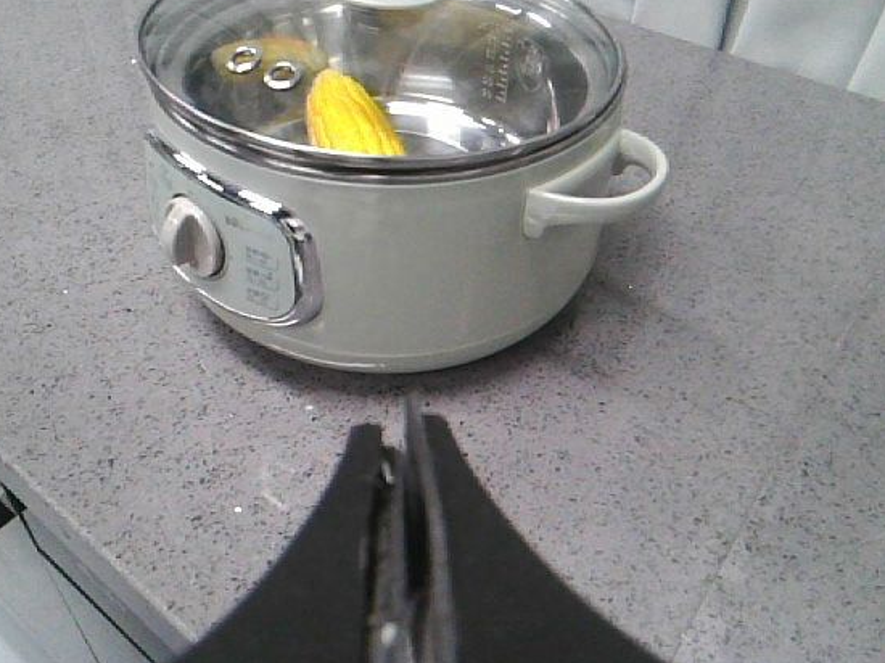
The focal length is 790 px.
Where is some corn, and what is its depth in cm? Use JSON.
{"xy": [346, 121], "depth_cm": 42.9}
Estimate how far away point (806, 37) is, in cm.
66.3
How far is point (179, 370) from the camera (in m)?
0.416
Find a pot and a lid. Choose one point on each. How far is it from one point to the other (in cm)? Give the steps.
Pot: at (420, 259), depth ~ 33.9 cm
Lid: at (238, 73), depth ~ 43.6 cm
Difference across the image ~ 14.1 cm
Depth difference = 43.6 - 33.9 = 9.7 cm
Straight-line distance = sqrt(difference across the image**2 + depth difference**2) = sqrt(14.1**2 + 9.7**2) = 17.1 cm
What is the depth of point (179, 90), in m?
0.374
